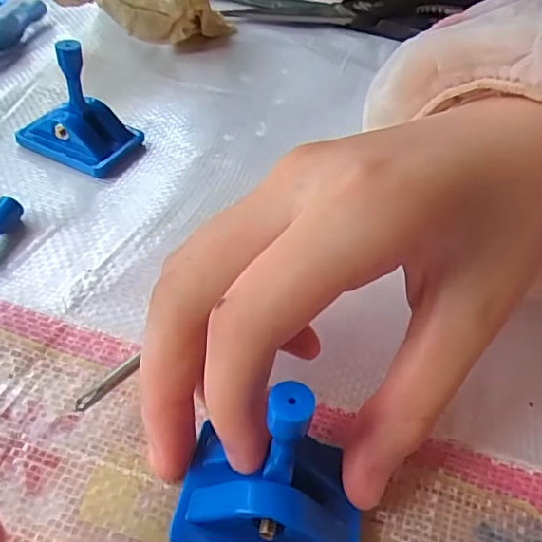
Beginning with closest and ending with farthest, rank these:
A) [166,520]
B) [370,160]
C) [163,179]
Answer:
1. [370,160]
2. [166,520]
3. [163,179]

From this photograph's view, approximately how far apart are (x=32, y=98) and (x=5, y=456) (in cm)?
18.0

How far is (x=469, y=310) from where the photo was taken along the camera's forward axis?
13.8cm

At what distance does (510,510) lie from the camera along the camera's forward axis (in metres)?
0.153

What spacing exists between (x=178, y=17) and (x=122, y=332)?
0.197m

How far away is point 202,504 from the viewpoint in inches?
5.42

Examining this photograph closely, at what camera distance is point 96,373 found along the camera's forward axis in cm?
16.9

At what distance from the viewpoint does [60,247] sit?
0.670ft

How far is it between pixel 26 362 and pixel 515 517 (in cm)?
14.2

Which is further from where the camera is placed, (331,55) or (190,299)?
(331,55)

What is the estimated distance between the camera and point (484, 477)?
0.159m

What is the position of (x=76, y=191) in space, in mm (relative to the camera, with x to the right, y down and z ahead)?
(-78, -32, 228)

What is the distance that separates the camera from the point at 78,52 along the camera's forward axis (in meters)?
0.219

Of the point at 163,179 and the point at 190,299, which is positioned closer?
the point at 190,299

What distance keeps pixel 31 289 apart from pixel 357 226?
0.399ft

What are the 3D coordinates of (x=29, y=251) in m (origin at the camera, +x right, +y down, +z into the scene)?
(-0.085, -0.007, 0.203)

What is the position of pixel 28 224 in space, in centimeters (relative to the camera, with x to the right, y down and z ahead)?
(-9.0, -1.7, 21.2)

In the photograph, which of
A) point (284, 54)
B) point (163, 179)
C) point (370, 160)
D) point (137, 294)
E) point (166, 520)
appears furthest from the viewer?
point (284, 54)

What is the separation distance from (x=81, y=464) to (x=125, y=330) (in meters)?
0.044

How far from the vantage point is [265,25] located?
1.162ft

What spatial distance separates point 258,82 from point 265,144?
0.057 m

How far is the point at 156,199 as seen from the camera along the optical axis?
0.228m

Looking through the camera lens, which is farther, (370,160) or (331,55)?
(331,55)
